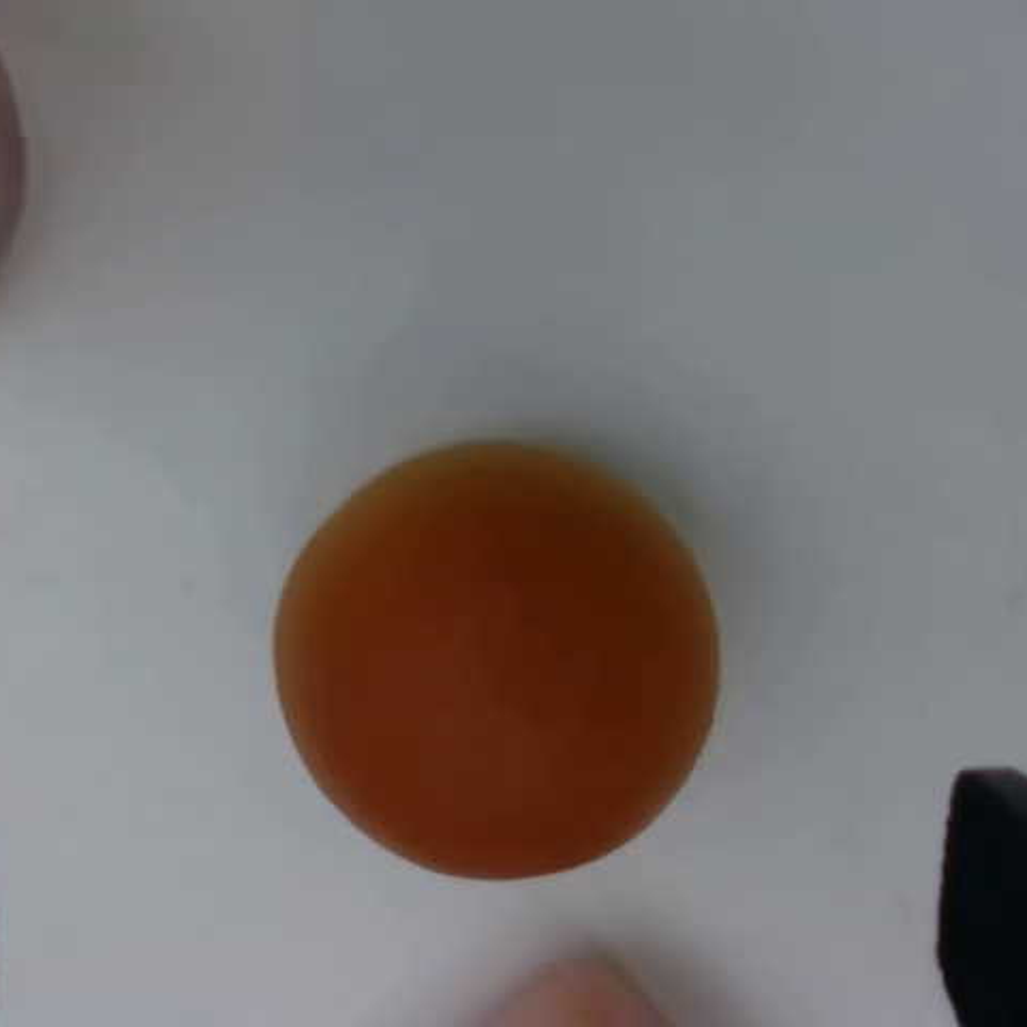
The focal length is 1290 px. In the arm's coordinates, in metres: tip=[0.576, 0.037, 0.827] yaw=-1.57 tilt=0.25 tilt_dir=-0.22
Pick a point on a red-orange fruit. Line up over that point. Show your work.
Red-orange fruit: pixel (497, 642)
Where the gripper would land: (420, 663)
Offset right in the picture ≈ 0.011 m
Offset up in the picture ≈ 0.003 m
Picture right, in the arm's axes = (cos(yaw), sin(yaw)) = (cos(-1.57), sin(-1.57)) = (0.001, -1.000)
Picture up, in the arm's axes = (-sin(yaw), cos(yaw)) = (1.000, 0.001)
Move = offset right · picture right + offset up · picture up = 0.011 · (0.001, -1.000) + 0.003 · (1.000, 0.001) = (0.003, -0.011) m
Target = tip + move = (0.576, 0.037) + (0.003, -0.011) = (0.579, 0.026) m
Distance to move = √(0.003² + (-0.011)²) = 0.011 m
Lined up before the move (within 0.02 m)? 0.011 < 0.02, so yes
